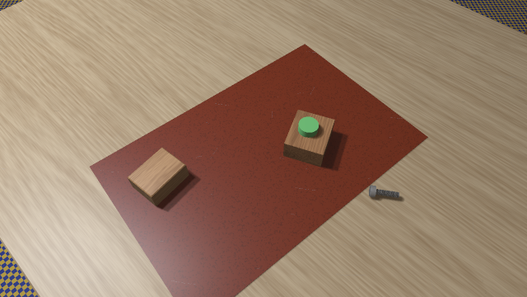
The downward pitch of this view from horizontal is 55°.
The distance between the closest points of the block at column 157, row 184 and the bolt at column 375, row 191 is 24.2 centimeters.
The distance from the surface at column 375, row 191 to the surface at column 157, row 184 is 27.9 centimeters.
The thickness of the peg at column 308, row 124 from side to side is 2.7 centimeters.
